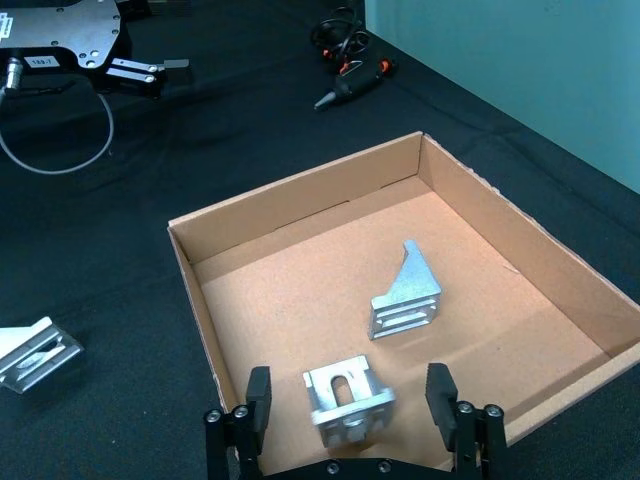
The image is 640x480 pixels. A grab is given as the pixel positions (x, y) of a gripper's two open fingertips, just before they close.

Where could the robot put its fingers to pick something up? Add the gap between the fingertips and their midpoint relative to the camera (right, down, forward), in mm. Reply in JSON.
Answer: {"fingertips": [[345, 398], [367, 459]], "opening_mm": 31, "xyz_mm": [18, 94, 197]}

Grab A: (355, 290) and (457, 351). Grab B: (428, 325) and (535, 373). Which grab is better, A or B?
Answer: A

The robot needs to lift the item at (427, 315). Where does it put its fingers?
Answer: [[379, 346], [400, 256]]

